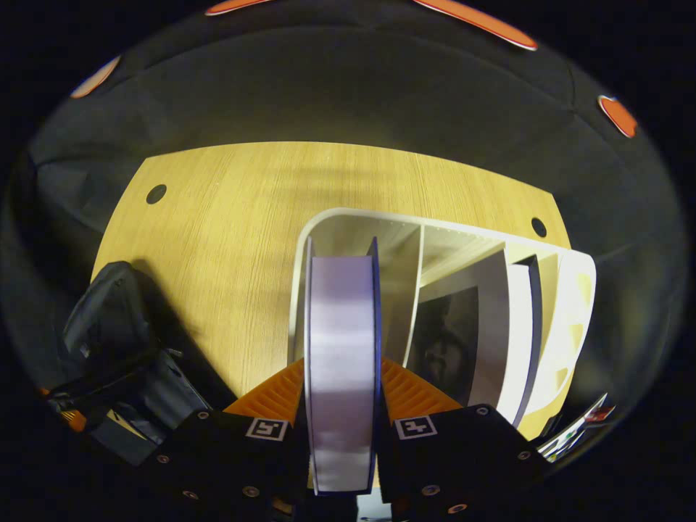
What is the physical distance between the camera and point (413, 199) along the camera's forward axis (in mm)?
369

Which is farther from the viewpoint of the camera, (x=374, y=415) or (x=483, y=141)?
(x=483, y=141)

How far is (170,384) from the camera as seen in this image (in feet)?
0.663

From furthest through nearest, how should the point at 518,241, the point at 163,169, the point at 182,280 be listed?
the point at 163,169, the point at 182,280, the point at 518,241

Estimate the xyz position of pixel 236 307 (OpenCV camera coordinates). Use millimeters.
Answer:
(-153, 73, 289)

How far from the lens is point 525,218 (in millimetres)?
391

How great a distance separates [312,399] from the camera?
0.319 feet

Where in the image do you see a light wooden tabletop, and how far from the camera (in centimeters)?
(248,217), 33.8 centimeters

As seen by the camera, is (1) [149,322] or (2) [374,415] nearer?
(2) [374,415]

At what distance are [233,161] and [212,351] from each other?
1.268ft

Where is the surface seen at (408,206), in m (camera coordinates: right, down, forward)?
(0.099, -0.101, 0.362)

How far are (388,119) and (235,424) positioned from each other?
0.434 m

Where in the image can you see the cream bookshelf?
(444,232)

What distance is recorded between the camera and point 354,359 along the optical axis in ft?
0.358

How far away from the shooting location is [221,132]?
1.118 feet

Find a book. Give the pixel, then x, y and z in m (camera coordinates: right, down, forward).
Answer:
[342, 362], at (-0.002, 0.059, 0.108)

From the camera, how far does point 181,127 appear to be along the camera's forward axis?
0.294m

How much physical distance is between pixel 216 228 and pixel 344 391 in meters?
0.337

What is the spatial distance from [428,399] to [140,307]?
1.151 feet

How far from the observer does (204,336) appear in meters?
0.268
